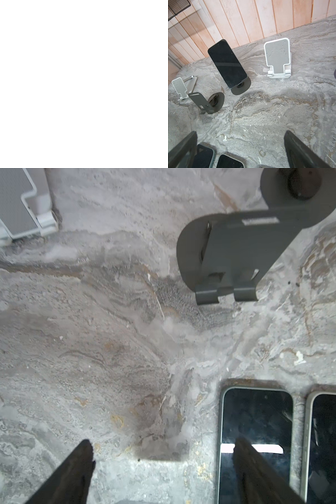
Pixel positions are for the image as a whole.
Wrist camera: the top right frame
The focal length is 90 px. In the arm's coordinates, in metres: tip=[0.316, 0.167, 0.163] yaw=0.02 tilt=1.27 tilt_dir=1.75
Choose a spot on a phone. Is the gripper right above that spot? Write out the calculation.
Phone: pixel (227, 63)
Spot straight below the gripper: (271, 157)
Gap right in the image ≈ -0.067 m
Gap up in the image ≈ 0.219 m
Image right, in the arm's axes = (cos(yaw), sin(yaw)) = (cos(0.02), sin(0.02)) = (1.000, 0.020)
Image up, in the arm's axes = (-sin(yaw), cos(yaw)) = (-0.020, 1.000)
Move = gap right × image right + gap up × image up = -0.067 × (1.000, 0.020) + 0.219 × (-0.020, 1.000) = (-0.071, 0.218) m
Target = tip + move = (0.316, 0.167) + (-0.071, 0.218) = (0.245, 0.385) m
Length of the move = √((-0.071)² + 0.218²) = 0.229 m
Lined up (within 0.02 m)? 0.229 ≥ 0.02, so no
